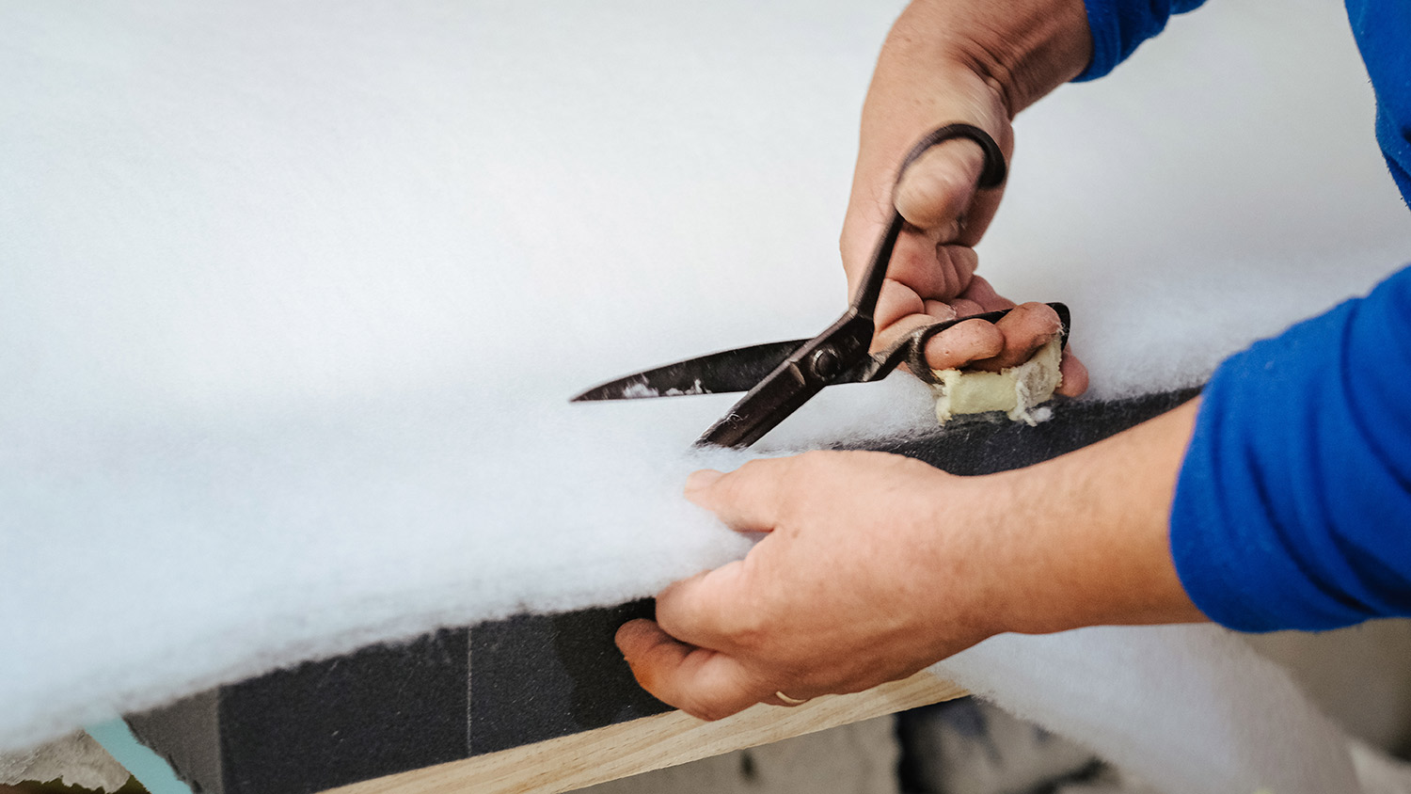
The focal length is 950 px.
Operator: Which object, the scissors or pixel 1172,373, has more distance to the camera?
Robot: pixel 1172,373
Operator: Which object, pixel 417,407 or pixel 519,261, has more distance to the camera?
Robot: pixel 519,261
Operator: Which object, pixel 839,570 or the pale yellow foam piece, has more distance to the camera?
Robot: the pale yellow foam piece
